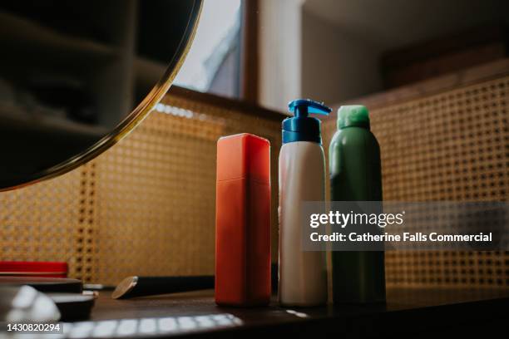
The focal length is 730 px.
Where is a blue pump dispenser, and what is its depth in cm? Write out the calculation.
Pixel: (303, 121)
Edges: (286, 143), (316, 101)
Span in the image = √((316 − 286)² + (143 − 101)²) = 52 px
Physical span ≈ 4.8 cm
Depth = focal length × physical span ÷ span in the image = 730 × 4.8 ÷ 52 = 67.4 cm
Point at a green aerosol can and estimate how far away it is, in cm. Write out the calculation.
Pixel: (357, 187)
Edges: (353, 105), (358, 302)
Span in the image = √((358 − 353)² + (302 − 105)²) = 197 px
Physical span ≈ 19.1 cm
Depth = focal length × physical span ÷ span in the image = 730 × 19.1 ÷ 197 = 70.8 cm
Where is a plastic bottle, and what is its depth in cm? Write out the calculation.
Pixel: (290, 198)
Edges: (298, 304), (302, 100)
Span in the image = √((302 − 298)² + (304 − 100)²) = 204 px
Physical span ≈ 18.8 cm
Depth = focal length × physical span ÷ span in the image = 730 × 18.8 ÷ 204 = 67.3 cm
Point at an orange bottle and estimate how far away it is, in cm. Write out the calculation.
Pixel: (242, 221)
Edges: (242, 304), (245, 133)
Span in the image = √((245 − 242)² + (304 − 133)²) = 171 px
Physical span ≈ 15.8 cm
Depth = focal length × physical span ÷ span in the image = 730 × 15.8 ÷ 171 = 67.5 cm
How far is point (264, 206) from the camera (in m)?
0.687
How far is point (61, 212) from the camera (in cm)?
93.9
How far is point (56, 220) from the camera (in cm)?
93.5
